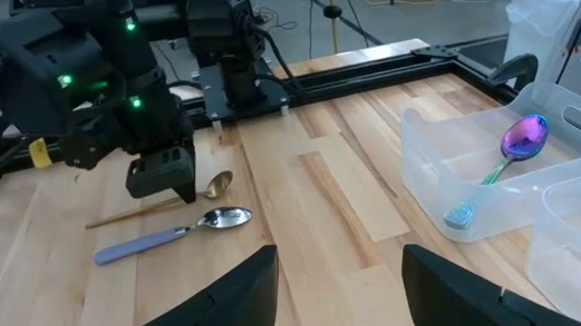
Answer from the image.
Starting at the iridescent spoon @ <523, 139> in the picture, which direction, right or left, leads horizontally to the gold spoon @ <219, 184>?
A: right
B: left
B
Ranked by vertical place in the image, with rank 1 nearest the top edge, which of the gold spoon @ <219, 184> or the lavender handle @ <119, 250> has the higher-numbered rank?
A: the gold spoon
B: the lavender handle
B
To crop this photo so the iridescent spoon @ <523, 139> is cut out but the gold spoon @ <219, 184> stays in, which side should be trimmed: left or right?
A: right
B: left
A
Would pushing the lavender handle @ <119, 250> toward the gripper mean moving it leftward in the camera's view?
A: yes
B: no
B
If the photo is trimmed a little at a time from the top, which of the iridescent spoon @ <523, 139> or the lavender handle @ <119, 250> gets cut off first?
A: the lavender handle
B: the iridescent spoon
B
